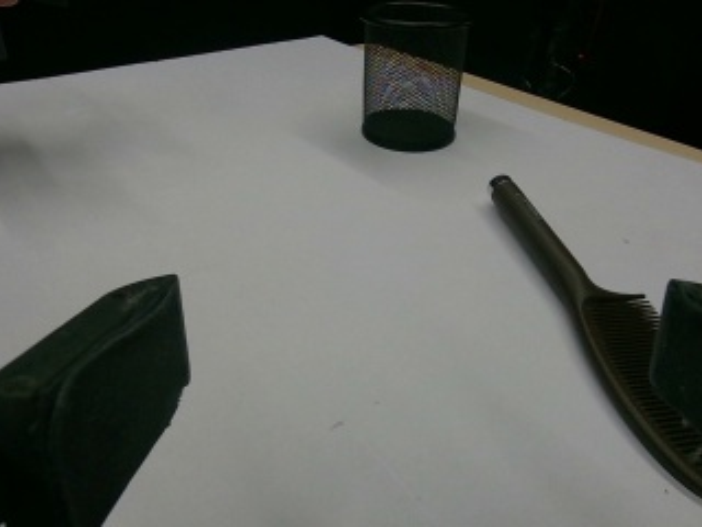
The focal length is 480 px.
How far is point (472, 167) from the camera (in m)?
0.375
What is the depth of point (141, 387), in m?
0.070
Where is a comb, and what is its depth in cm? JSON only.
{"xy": [615, 317], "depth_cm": 22.4}
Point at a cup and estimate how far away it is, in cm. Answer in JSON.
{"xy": [413, 29], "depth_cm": 33.4}
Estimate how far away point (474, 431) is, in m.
0.191
